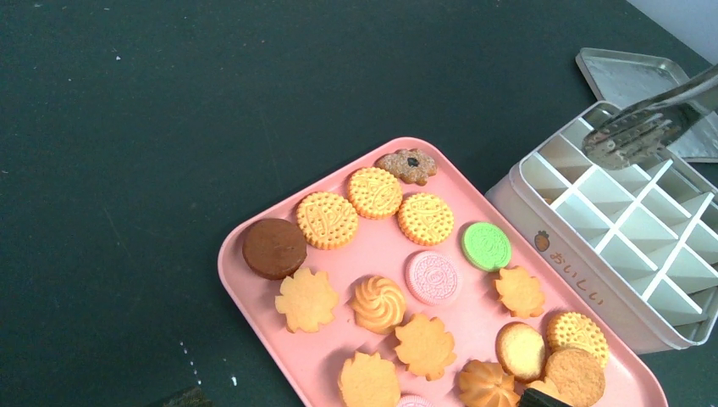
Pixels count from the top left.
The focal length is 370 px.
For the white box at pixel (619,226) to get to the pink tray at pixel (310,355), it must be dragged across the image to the left.
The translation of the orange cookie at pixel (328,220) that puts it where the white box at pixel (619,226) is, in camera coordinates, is 235 mm right, 6 mm down and 13 mm forward.
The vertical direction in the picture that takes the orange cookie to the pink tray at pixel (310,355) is down.
